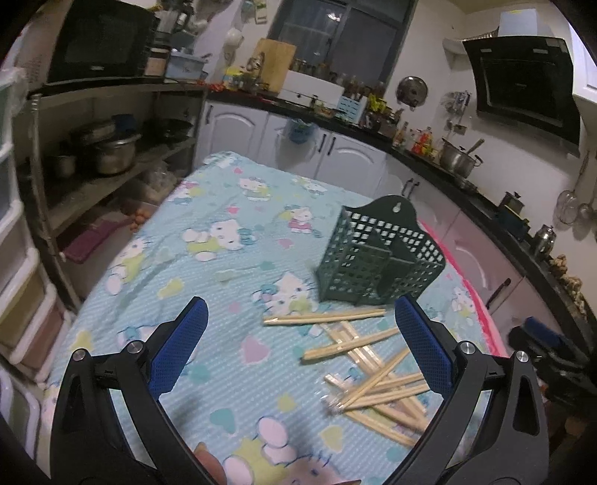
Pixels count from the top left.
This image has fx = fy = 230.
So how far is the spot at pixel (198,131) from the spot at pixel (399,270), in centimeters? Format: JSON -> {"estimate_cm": 145.3}
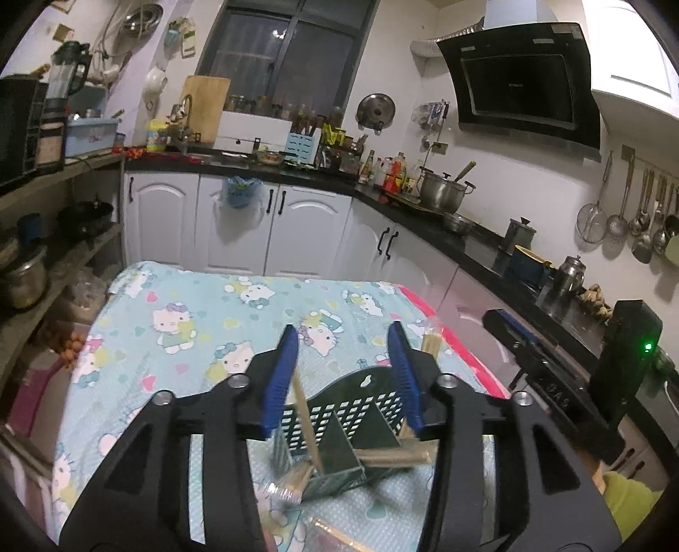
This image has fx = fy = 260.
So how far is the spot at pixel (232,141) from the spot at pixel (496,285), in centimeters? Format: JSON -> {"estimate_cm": 171.9}
